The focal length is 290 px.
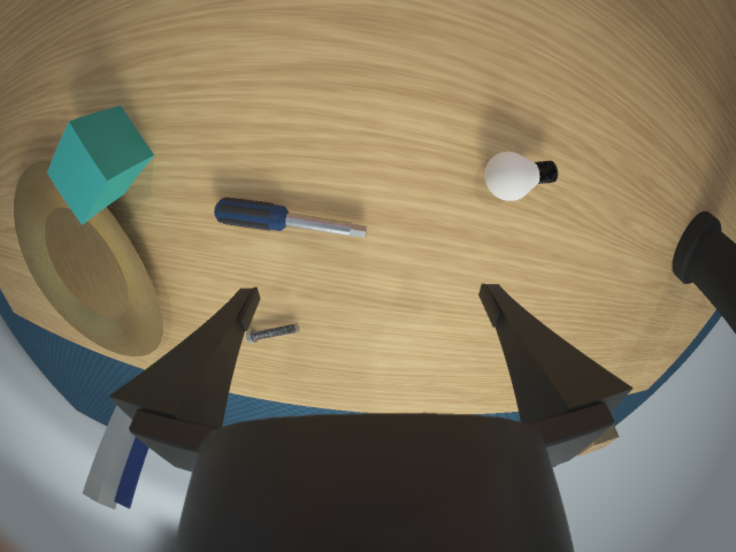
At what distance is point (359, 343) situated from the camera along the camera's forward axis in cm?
25.2

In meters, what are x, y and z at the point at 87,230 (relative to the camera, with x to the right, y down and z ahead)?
(-0.248, -0.040, 0.171)

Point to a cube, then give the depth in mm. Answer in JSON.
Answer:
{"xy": [98, 161], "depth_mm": 103}

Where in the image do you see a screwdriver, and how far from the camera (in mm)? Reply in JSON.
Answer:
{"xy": [278, 217], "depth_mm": 163}

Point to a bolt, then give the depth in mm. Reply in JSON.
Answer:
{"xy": [271, 331], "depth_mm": 232}

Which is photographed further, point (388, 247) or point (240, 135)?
point (388, 247)

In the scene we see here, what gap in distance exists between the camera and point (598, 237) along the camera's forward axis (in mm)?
186

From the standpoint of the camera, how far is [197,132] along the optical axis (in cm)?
14.2

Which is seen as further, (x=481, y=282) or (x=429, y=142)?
(x=481, y=282)

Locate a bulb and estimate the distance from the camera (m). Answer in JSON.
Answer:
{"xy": [516, 175], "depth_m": 0.134}

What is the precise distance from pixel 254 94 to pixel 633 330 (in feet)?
1.515

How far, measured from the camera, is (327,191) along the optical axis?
0.558ft

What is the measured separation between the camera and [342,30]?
0.113m

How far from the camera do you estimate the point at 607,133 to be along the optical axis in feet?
0.447

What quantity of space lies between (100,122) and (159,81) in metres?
0.045

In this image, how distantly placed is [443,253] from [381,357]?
12.0cm

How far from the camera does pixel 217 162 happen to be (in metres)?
0.155

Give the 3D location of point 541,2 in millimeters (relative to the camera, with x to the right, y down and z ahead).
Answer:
(99, -157, 92)

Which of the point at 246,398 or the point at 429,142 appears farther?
the point at 246,398

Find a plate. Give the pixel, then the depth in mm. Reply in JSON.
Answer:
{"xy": [86, 268], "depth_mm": 195}

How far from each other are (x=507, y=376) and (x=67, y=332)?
623 mm

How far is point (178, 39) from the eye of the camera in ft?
0.343
